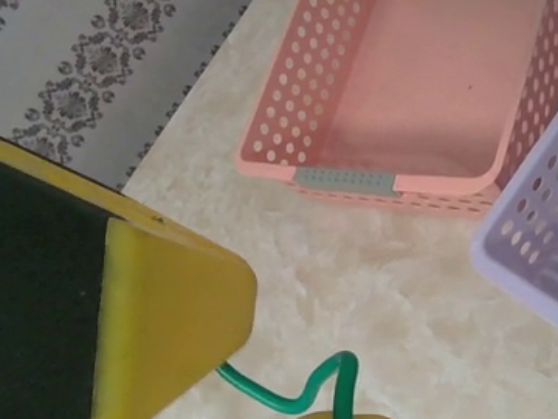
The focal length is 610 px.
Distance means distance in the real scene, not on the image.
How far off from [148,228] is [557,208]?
0.308m

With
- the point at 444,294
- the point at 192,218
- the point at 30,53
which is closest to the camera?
the point at 444,294

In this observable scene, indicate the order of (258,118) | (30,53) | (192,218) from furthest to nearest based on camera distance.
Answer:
(30,53), (192,218), (258,118)

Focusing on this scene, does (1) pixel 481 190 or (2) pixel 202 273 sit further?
(1) pixel 481 190

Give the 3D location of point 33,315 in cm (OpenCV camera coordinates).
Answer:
(-3.3, 1.4, 8.5)

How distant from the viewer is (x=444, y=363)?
1.258ft

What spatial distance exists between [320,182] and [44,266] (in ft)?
1.054

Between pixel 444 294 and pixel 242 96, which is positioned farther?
pixel 242 96

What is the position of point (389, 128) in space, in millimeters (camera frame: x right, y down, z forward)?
(90, -66, 487)

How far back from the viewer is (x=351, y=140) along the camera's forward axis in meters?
0.508

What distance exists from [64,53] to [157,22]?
4.24 inches

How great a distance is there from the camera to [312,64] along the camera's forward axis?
1.665 ft

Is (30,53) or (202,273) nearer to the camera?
(202,273)

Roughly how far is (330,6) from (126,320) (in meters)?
0.471

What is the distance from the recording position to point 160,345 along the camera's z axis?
3.84 inches

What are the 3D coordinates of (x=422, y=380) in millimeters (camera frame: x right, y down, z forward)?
(93, 112, 388)

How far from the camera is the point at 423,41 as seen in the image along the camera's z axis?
501 millimetres

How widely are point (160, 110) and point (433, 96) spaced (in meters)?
0.383

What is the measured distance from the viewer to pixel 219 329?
0.110 metres

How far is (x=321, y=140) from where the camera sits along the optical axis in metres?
0.521

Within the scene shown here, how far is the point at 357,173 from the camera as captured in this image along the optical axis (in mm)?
381

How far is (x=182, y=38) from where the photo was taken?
0.728m

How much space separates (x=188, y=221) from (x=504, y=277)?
363mm
